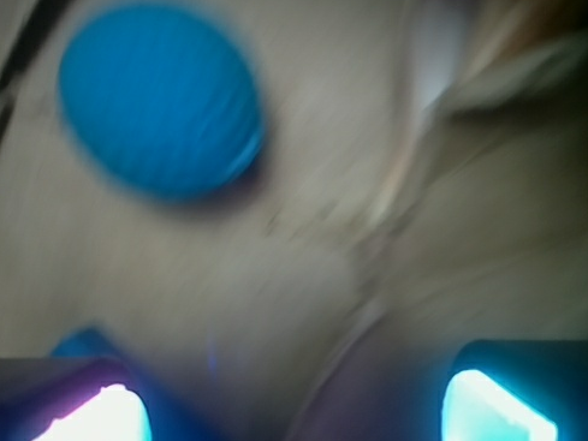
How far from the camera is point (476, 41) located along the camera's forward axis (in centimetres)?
7.8

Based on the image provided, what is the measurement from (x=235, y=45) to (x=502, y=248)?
74 mm

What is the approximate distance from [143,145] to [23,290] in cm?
6.2

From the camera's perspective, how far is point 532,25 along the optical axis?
0.238 ft

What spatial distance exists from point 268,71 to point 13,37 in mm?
66

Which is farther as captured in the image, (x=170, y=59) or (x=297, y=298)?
(x=297, y=298)

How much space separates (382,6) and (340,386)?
94mm

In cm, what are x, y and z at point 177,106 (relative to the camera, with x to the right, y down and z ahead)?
(-2.0, -2.0, 6.9)

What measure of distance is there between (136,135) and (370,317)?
6.6cm

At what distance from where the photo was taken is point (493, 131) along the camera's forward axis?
0.297 ft

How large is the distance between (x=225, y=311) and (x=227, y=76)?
0.057 meters

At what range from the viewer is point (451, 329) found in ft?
0.313

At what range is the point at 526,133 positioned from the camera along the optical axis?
0.297 ft

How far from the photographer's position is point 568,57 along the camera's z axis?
7.2 centimetres

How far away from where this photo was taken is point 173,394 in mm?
99

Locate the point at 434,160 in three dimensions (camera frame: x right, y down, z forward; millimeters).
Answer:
(32, -14, 92)

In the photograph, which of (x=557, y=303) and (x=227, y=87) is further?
(x=557, y=303)

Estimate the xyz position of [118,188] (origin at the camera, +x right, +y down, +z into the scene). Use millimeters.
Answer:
(-44, -8, 99)

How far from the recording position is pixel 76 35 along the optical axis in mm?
71

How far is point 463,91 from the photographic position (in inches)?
3.12

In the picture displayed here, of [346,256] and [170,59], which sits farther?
[346,256]
